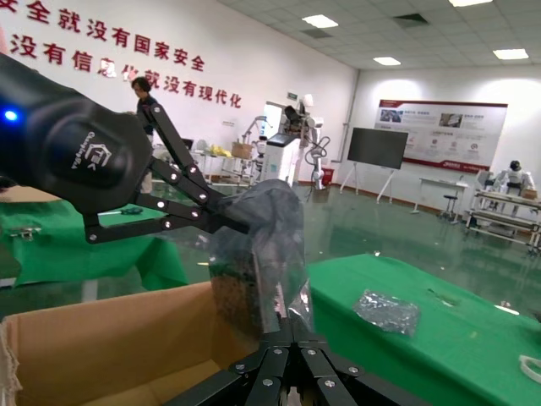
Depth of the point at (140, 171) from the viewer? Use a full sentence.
The point at (140, 171) lies at roughly 23.9 cm from the camera.

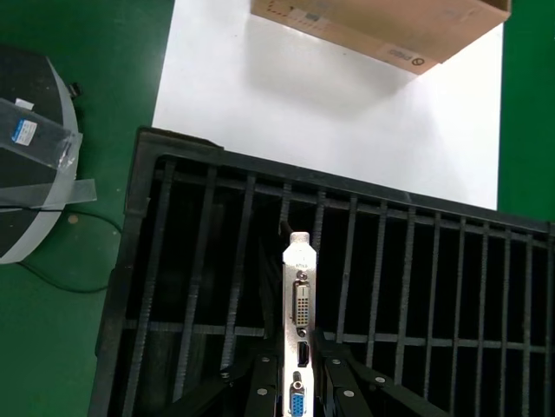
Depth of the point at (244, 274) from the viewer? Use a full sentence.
The point at (244, 274) lies at roughly 36.2 cm from the camera.

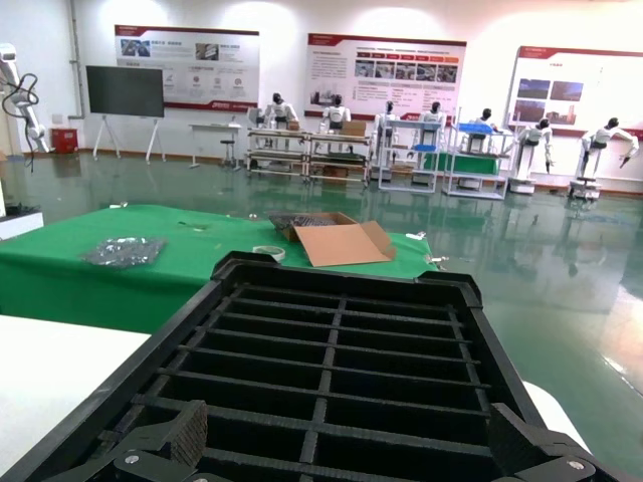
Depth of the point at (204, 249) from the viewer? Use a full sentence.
The point at (204, 249) lies at roughly 111.0 cm from the camera.

